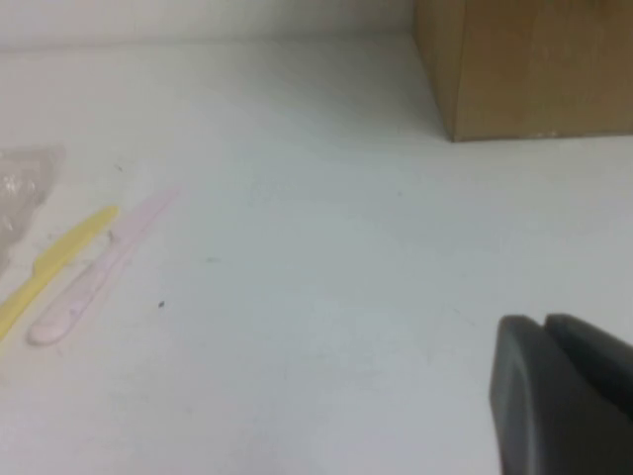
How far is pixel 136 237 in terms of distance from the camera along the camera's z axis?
0.400 metres

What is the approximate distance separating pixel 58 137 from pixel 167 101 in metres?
0.106

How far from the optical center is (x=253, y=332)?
319 millimetres

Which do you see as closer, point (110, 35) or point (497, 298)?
point (497, 298)

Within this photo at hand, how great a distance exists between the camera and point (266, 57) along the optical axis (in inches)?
25.78

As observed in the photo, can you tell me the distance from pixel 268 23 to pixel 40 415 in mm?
525

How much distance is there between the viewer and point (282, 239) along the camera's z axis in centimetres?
38.5

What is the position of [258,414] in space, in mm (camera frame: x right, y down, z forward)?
(-23, 78, 276)

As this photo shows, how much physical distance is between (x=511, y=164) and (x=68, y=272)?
312mm

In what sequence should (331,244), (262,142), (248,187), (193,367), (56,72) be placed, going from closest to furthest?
(193,367), (331,244), (248,187), (262,142), (56,72)

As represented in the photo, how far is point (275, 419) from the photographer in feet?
0.896

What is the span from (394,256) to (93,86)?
41.6 centimetres

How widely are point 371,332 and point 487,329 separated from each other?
2.33 inches

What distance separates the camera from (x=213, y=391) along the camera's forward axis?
28.9cm

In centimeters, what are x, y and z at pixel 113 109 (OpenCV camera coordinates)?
(-18.6, -12.9, 57.5)

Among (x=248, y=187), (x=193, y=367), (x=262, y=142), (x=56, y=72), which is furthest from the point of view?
(x=56, y=72)

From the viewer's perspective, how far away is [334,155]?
471mm

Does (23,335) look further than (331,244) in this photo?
No

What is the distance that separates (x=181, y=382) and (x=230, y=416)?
0.034m

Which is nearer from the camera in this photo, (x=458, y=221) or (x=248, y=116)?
(x=458, y=221)

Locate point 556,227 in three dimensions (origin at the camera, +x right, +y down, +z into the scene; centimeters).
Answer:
(15.4, -1.1, 37.3)

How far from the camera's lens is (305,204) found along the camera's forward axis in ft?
1.367

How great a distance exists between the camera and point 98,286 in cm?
35.9
